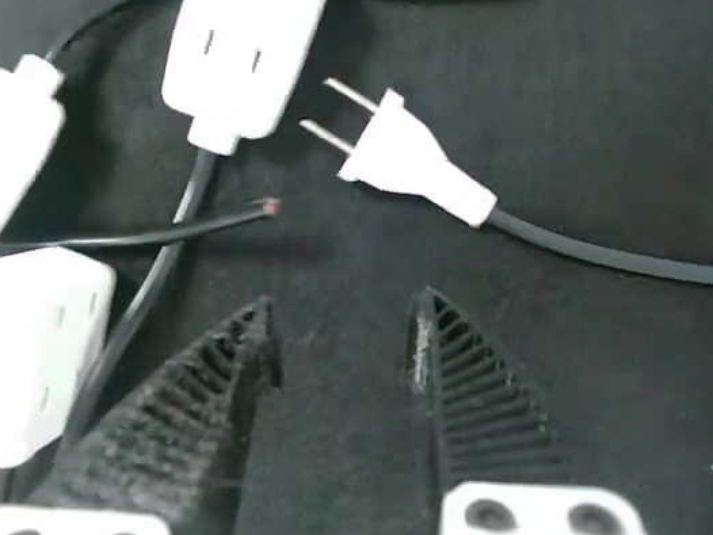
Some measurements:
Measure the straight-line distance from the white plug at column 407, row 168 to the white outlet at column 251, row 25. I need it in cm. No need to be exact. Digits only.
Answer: 5
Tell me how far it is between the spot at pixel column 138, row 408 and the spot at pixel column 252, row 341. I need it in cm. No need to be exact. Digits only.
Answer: 3
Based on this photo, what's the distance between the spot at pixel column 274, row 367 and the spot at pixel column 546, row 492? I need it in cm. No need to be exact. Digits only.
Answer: 6
